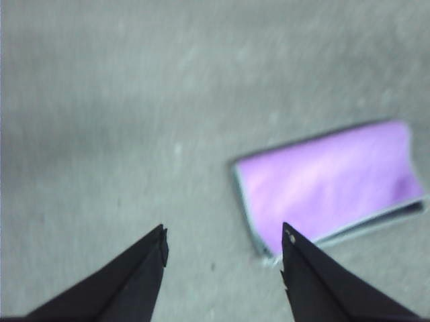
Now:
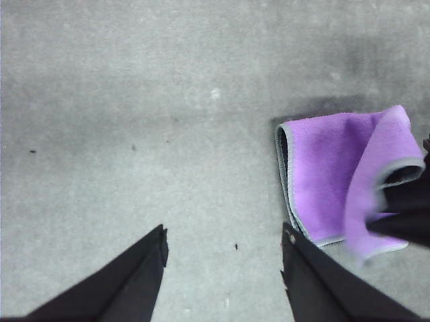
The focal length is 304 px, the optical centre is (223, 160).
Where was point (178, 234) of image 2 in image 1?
hidden
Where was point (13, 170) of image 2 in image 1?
[31, 234]
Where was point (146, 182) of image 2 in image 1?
[133, 226]
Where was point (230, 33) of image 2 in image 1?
[183, 100]
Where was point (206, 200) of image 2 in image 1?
[183, 233]
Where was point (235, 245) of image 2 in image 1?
[211, 266]
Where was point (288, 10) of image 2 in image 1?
[227, 74]
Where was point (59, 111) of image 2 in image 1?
[60, 183]
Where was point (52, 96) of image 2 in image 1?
[53, 173]
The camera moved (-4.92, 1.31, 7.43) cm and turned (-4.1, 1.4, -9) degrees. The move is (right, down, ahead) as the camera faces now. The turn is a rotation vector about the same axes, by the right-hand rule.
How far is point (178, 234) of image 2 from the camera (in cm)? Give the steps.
Match in image 1: hidden, so can't triangulate
Depth by eye ≈ 26.4 cm
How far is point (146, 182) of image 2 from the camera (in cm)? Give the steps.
Match in image 1: (133, 226)
Lens distortion: small
Without the rotation = (133, 226) rotated by (4.1, -1.4, 9) degrees = (118, 189)
Disparity in x = 118 − 146 = -28 px
Pixels from centre = 118 − 223 = -105 px
Depth = (focal length × move right − pixels from centre × move ahead) / disparity = (304 × (-4.92) − (-105) × 7.43) / (-28) = (-1495.68 − (-780.15)) / (-28) = -715.53 / (-28) = 25.6 cm
